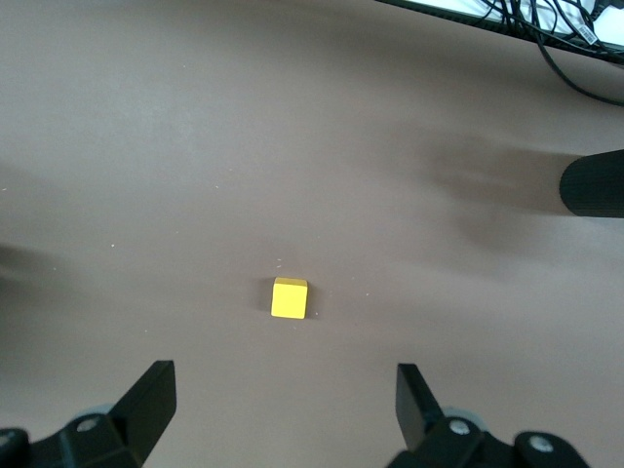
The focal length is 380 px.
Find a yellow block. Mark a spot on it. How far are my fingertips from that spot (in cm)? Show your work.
Where the fingertips would meet: pixel (289, 372), depth ~ 16.4 cm
Yellow block: pixel (289, 292), depth ~ 55.3 cm
Forward = object depth - fingertip depth = 55.3 - 16.4 = 38.9 cm
Right of the fingertips ~ -2.6 cm
Down from the fingertips ~ 2.3 cm
Distance = sqrt(forward**2 + right**2 + down**2) = sqrt(38.9**2 + (-2.6)**2 + 2.3**2) = 39.1 cm
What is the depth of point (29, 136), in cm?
57.9
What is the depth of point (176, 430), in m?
0.623
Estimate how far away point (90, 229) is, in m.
0.592
